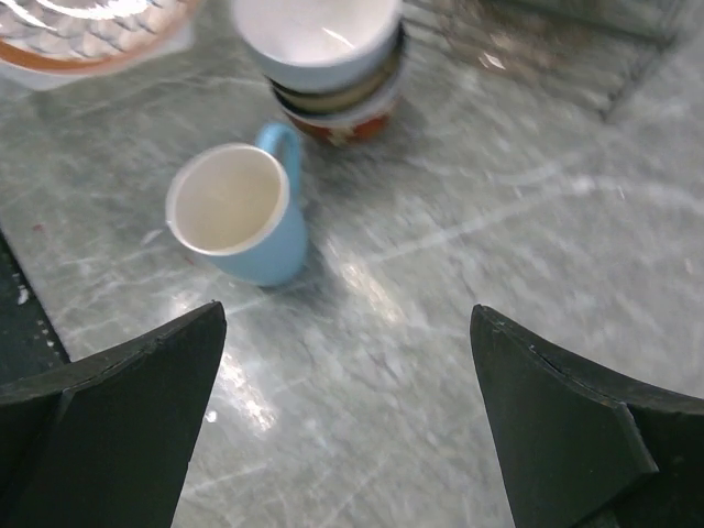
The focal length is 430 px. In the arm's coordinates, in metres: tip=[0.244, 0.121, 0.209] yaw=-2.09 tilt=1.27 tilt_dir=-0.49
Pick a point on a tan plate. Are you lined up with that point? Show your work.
Tan plate: pixel (67, 37)
Spot straight below the gripper: (386, 383)
Offset right in the picture ~ -0.185 m
Offset up in the picture ~ 0.193 m
Picture right, in the arm's axes = (cos(yaw), sin(yaw)) = (cos(-2.09), sin(-2.09)) = (-0.496, -0.868)
Picture up, in the arm's axes = (-sin(yaw), cos(yaw)) = (0.868, -0.496)
Move = offset right * picture right + offset up * picture up = -0.185 * (-0.496, -0.868) + 0.193 * (0.868, -0.496) = (0.259, 0.065) m
Target = tip + move = (0.244, 0.121) + (0.259, 0.065) = (0.503, 0.186) m
Distance to move = sqrt(0.259**2 + 0.065**2) = 0.267 m
Lined up (within 0.02 m)? 0.267 >= 0.02, so no
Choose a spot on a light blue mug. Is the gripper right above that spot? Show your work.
Light blue mug: pixel (233, 209)
Spot straight below the gripper: (386, 383)
Offset right in the picture ~ -0.115 m
Offset up in the picture ~ 0.129 m
Picture right, in the arm's axes = (cos(yaw), sin(yaw)) = (cos(-2.09), sin(-2.09)) = (-0.496, -0.868)
Picture up, in the arm's axes = (-sin(yaw), cos(yaw)) = (0.868, -0.496)
Move = offset right * picture right + offset up * picture up = -0.115 * (-0.496, -0.868) + 0.129 * (0.868, -0.496) = (0.169, 0.036) m
Target = tip + move = (0.244, 0.121) + (0.169, 0.036) = (0.413, 0.157) m
Distance to move = sqrt(0.169**2 + 0.036**2) = 0.173 m
Lined up (within 0.02 m)? 0.173 >= 0.02, so no
